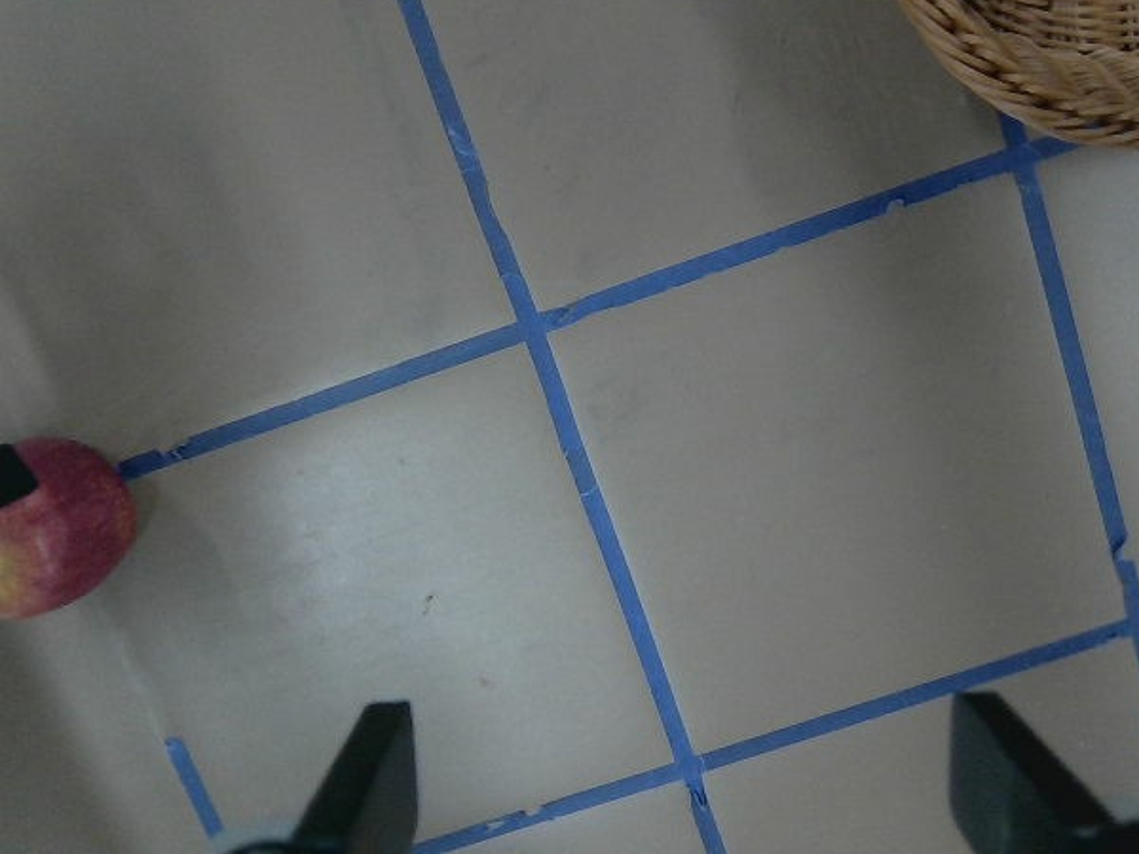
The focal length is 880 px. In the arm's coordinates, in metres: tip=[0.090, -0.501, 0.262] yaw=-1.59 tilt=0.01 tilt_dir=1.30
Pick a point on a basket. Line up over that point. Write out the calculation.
Basket: at (1086, 38)
Where the gripper would land: (642, 458)
Error right in the image ≈ 0.197 m
Error up in the image ≈ 0.183 m
Image right, in the arm's axes = (cos(yaw), sin(yaw)) = (cos(-1.59), sin(-1.59)) = (-0.019, -1.000)
Image up, in the arm's axes = (-sin(yaw), cos(yaw)) = (1.000, -0.019)
Move = error right × image right + error up × image up = 0.197 × (-0.019, -1.000) + 0.183 × (1.000, -0.019) = (0.179, -0.200) m
Target = tip + move = (0.090, -0.501) + (0.179, -0.200) = (0.269, -0.701) m
Length of the move = √(0.179² + (-0.200)²) = 0.268 m
Lined up to begin with (within 0.02 m)? 0.268 ≥ 0.02, so no
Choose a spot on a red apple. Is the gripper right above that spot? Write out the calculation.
Red apple: at (65, 501)
Where the gripper would land: (642, 458)
Error right in the image ≈ -0.248 m
Error up in the image ≈ -0.004 m
Image right, in the arm's axes = (cos(yaw), sin(yaw)) = (cos(-1.59), sin(-1.59)) = (-0.019, -1.000)
Image up, in the arm's axes = (-sin(yaw), cos(yaw)) = (1.000, -0.019)
Move = error right × image right + error up × image up = -0.248 × (-0.019, -1.000) + (-0.004) × (1.000, -0.019) = (0.001, 0.248) m
Target = tip + move = (0.090, -0.501) + (0.001, 0.248) = (0.091, -0.253) m
Length of the move = √(0.001² + 0.248²) = 0.248 m
Lined up (within 0.02 m)? 0.248 ≥ 0.02, so no
